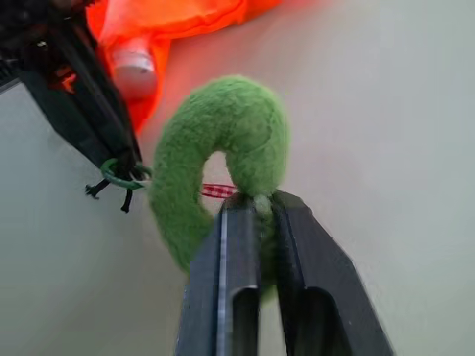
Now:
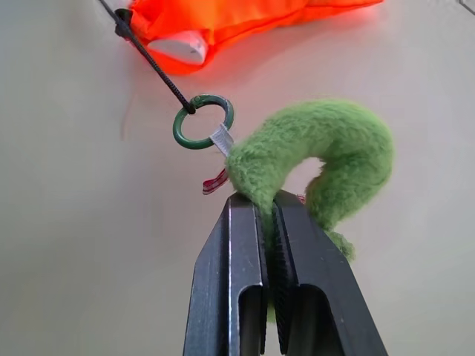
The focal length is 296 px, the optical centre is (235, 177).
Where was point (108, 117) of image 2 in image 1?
hidden
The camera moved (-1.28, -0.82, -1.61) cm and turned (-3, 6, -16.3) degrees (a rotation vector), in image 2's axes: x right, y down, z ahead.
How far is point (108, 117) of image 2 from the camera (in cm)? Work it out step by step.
Match in image 1: hidden, so can't triangulate
Estimated depth ≈ 17.0 cm
